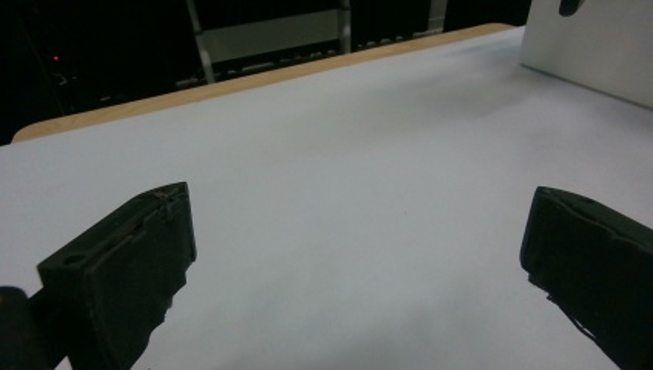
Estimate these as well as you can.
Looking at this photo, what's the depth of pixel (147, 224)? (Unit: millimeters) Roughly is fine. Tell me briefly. Estimated at 70 mm.
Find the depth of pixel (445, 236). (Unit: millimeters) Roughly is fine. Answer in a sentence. I'd estimate 210 mm.
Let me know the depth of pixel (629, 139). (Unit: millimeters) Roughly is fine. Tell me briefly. 286 mm or so.
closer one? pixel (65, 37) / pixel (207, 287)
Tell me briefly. Pixel (207, 287).
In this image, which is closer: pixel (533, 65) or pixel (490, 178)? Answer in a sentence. Pixel (490, 178) is in front.
